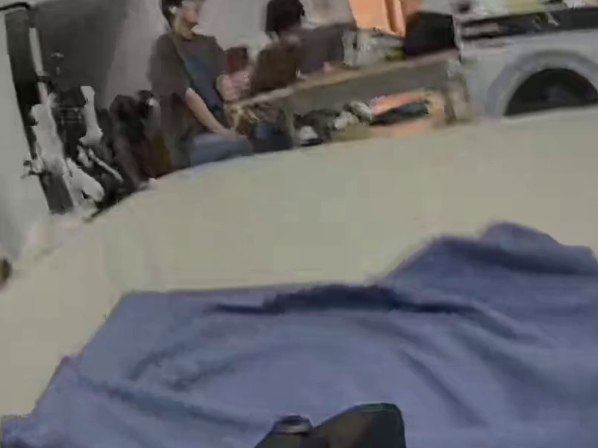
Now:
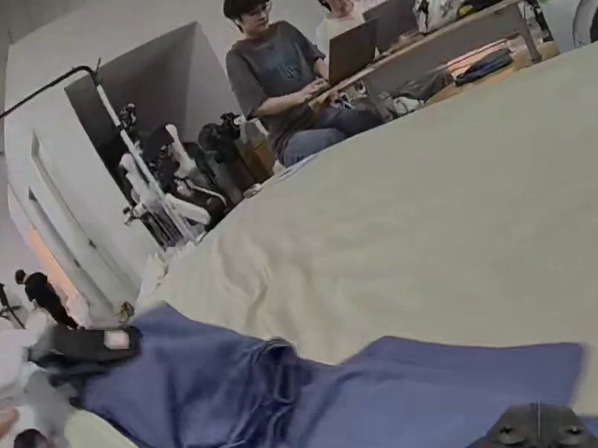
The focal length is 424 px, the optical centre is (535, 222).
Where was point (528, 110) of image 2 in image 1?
[422, 174]
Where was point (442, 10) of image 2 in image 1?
[372, 49]
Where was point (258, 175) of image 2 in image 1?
[158, 167]
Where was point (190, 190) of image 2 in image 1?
[90, 161]
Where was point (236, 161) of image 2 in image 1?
[140, 144]
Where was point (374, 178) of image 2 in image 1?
[264, 207]
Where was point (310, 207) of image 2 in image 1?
[198, 220]
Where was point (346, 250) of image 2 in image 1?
[223, 276]
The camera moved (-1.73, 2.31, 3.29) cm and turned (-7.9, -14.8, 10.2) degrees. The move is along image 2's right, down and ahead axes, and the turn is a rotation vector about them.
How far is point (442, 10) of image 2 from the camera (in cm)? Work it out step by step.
In image 1: (372, 49)
Lens distortion: too large to triangulate
Depth ≈ 144.5 cm
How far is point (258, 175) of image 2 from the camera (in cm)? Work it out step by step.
In image 1: (158, 167)
Lens distortion: too large to triangulate
Depth ≈ 434.3 cm
